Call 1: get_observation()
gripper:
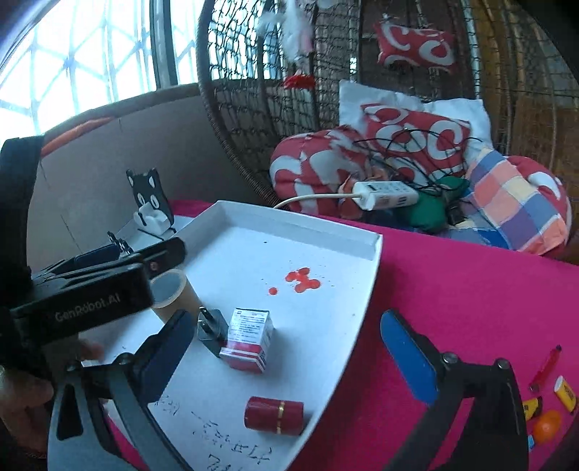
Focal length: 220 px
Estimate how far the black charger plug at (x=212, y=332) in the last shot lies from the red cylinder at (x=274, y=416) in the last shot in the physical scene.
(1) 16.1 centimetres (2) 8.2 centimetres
(2)
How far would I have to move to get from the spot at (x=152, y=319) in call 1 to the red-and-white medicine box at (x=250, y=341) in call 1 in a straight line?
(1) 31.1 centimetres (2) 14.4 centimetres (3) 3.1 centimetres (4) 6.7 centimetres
(2)
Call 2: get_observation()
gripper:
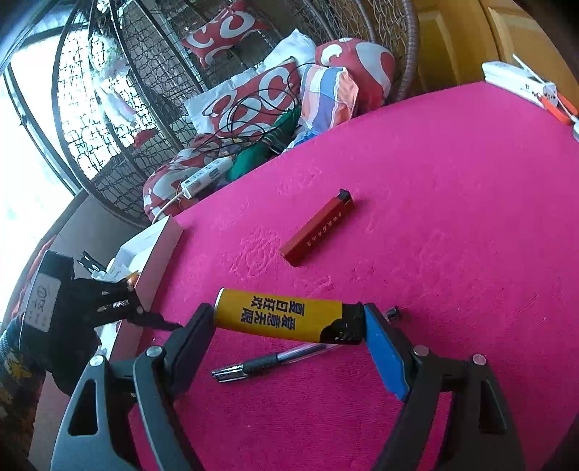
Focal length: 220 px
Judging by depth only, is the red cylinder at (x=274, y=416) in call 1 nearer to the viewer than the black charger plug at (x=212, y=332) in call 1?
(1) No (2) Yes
(2)
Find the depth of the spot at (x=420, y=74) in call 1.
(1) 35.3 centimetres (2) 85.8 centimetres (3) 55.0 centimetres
(3)
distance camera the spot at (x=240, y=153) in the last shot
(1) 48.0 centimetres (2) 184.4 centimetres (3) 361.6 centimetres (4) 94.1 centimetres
(1)
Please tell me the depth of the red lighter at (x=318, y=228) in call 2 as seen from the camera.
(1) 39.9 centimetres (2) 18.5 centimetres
(2)
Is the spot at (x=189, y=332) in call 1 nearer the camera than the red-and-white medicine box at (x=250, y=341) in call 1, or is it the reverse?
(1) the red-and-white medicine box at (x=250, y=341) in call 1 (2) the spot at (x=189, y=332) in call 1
(2)
